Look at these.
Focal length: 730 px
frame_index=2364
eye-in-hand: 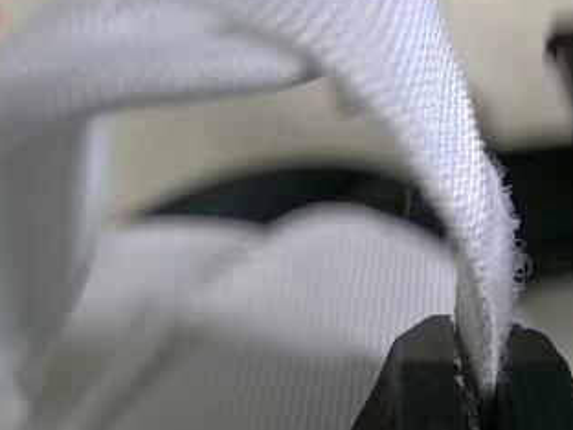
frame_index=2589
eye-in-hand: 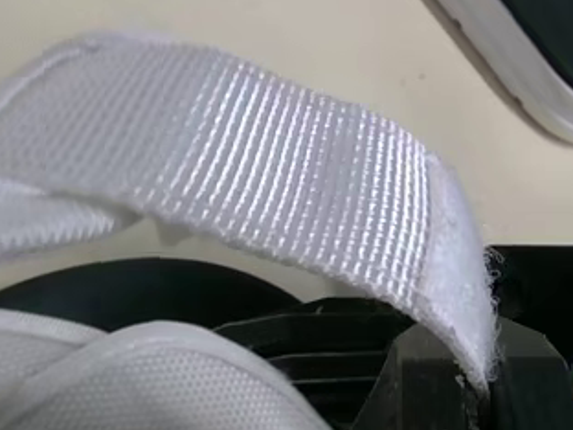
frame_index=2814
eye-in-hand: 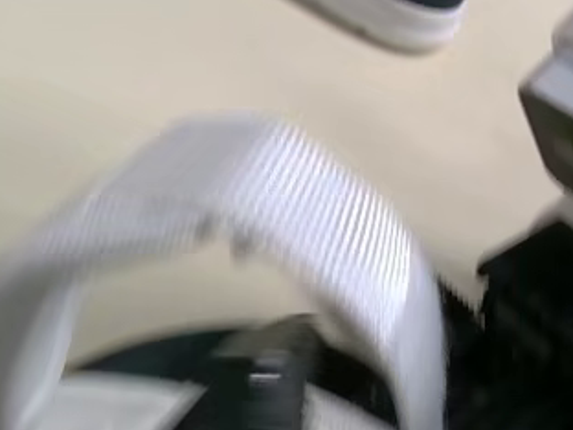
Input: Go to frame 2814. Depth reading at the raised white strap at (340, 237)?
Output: 0.083 meters
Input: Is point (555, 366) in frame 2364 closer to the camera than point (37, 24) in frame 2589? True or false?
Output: true
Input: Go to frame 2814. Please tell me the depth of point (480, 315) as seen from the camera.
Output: 0.182 meters
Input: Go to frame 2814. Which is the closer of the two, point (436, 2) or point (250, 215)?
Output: point (250, 215)
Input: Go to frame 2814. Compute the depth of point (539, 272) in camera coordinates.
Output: 0.170 meters
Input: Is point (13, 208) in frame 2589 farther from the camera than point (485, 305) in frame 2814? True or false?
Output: false
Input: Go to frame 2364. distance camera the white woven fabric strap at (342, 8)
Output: 0.069 meters
